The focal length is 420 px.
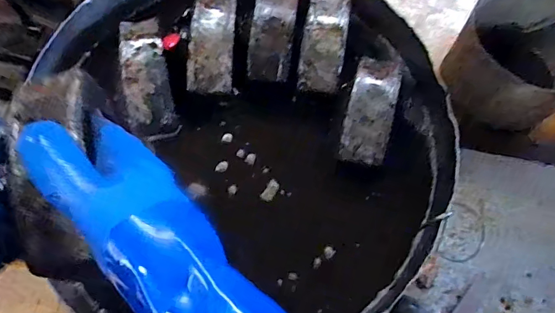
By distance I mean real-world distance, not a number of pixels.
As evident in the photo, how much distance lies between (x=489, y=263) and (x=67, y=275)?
869 mm

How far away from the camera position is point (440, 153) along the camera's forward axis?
0.588m

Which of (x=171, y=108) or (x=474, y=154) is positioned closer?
(x=171, y=108)

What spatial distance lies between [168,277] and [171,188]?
6.9cm

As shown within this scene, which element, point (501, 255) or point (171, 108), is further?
point (501, 255)

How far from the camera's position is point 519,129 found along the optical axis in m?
0.920

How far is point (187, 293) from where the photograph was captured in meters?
0.213

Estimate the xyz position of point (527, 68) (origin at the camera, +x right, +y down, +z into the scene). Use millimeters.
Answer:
(598, -209, 1031)

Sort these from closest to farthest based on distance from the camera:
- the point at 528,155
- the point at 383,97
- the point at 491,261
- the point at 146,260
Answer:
the point at 146,260 → the point at 383,97 → the point at 491,261 → the point at 528,155

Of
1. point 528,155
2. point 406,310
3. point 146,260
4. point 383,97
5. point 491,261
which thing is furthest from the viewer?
point 528,155

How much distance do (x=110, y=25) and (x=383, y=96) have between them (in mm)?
430

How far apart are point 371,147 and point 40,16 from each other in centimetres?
71.0

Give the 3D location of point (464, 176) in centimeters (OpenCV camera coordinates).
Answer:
(40.4, 4.6, 91.3)

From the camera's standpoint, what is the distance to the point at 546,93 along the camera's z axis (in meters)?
0.842

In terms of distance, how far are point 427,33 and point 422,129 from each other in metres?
0.575

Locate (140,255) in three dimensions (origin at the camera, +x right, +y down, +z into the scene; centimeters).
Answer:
(-7.6, 5.5, 22.4)

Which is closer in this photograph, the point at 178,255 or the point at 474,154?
the point at 178,255

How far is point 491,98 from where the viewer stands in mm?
900

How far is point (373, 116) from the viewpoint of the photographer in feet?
1.805

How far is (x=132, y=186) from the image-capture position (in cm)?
24.9

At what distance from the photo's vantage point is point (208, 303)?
20.9 centimetres

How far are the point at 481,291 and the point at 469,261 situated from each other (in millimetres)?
65

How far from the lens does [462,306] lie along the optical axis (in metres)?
0.862
